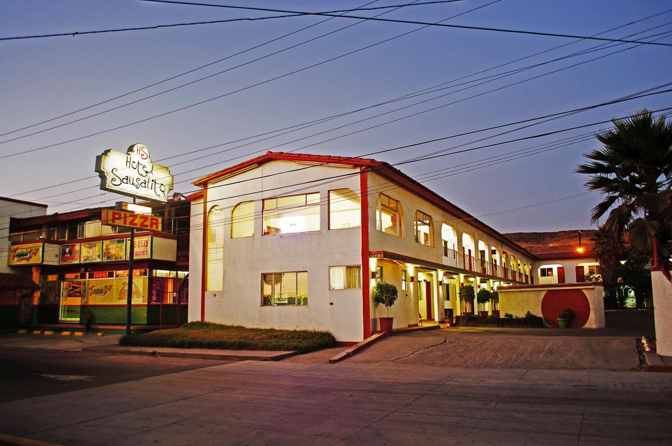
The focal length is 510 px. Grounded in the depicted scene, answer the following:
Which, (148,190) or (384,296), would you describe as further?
(148,190)

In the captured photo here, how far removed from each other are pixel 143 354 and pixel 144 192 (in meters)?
8.21

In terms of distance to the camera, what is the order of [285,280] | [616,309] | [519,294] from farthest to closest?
1. [616,309]
2. [519,294]
3. [285,280]

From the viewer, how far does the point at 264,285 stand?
22062 millimetres

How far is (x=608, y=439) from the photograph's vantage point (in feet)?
21.3

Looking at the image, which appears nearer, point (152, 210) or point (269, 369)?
point (269, 369)

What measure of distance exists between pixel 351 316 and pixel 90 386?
32.7 ft

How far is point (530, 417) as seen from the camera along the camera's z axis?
7758 mm

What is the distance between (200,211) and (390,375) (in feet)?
50.8

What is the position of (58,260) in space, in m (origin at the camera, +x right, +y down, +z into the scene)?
(-16.11, 2.18, 29.55)

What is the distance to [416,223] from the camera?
25453 mm

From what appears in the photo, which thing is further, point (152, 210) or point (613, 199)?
point (152, 210)

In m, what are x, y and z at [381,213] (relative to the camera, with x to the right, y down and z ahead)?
(1.99, -0.41, 22.00)

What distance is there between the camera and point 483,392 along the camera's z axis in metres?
10.0

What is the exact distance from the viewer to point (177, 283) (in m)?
28.3

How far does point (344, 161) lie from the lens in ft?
67.1

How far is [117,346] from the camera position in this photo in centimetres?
2092

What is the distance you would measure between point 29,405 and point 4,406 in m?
0.45

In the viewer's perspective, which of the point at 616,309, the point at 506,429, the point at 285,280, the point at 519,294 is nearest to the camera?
the point at 506,429

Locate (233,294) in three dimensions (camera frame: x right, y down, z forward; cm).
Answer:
(-461, 321, 2273)

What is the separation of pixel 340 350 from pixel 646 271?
30865 mm

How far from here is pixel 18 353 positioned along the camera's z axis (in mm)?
19953

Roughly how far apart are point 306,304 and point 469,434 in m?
14.2
